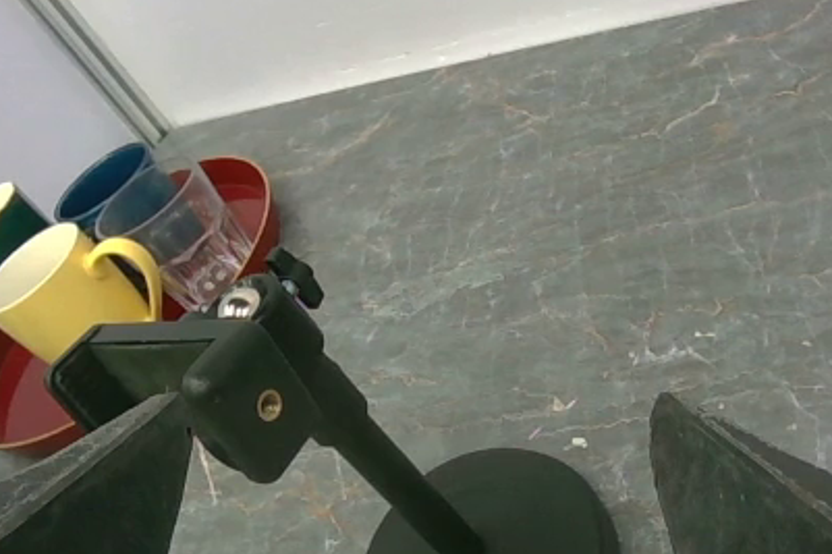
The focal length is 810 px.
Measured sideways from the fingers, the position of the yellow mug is 229 millimeters left.
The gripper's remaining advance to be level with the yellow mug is 253 millimeters.
